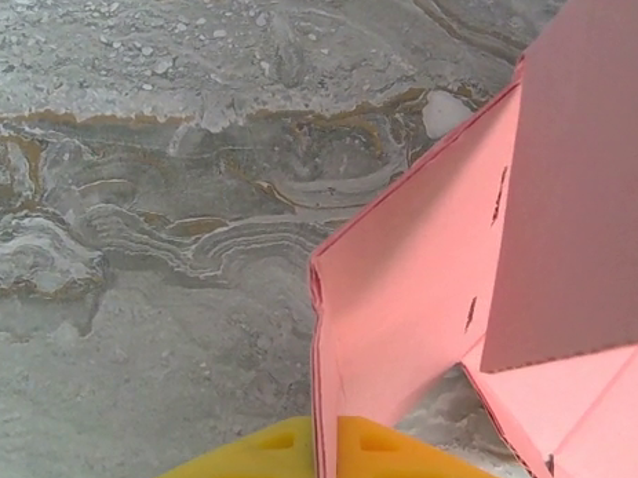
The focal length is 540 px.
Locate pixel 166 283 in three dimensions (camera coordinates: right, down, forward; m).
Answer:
(-0.044, 0.013, 0.154)

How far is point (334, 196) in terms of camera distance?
171mm

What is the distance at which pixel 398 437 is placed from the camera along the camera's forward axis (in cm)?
8.0

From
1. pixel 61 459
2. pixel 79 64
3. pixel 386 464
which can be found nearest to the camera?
pixel 386 464

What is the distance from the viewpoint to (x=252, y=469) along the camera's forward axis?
71mm

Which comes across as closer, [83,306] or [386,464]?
[386,464]

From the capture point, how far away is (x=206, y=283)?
156mm

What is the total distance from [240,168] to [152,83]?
0.040 m

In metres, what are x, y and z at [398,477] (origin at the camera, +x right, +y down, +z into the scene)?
(0.010, 0.031, 0.070)

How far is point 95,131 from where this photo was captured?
6.45 inches

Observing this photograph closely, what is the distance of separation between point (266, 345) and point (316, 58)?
0.099 meters

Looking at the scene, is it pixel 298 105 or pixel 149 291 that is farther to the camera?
pixel 298 105

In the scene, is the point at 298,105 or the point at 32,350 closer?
the point at 32,350

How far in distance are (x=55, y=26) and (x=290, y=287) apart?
0.112 m

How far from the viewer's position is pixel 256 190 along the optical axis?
16.7cm

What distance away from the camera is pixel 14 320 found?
144 millimetres

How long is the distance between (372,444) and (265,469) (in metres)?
0.018

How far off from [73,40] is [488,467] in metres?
0.182

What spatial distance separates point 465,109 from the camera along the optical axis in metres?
0.190

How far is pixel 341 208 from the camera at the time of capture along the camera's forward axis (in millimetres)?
171

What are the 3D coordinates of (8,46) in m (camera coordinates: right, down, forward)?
(-0.097, -0.060, 0.167)

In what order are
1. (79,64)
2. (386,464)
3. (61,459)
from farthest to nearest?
(79,64), (61,459), (386,464)

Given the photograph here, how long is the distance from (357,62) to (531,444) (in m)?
0.134
